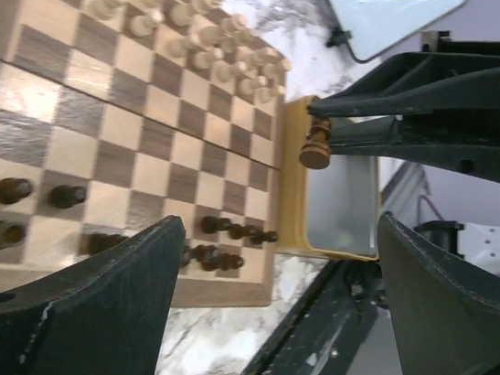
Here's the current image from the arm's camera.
The gripper needs to line up with the small brown pawn located at 314,151; what side-to-side move does that take in centimetres? Positive means right.
1.6
Do you know how far the fingertips are from the board located at 79,110 in centimetres?
19.9
Am I, at my fingertips, closer than 8cm to the dark brown pawn located at 13,189? Write 1 for yes and 0 for no.
0
Advance the TCP 2.7cm along its approach direction: would it remain short of the small brown pawn located at 314,151? Write 1 for yes and 0 for no.
1
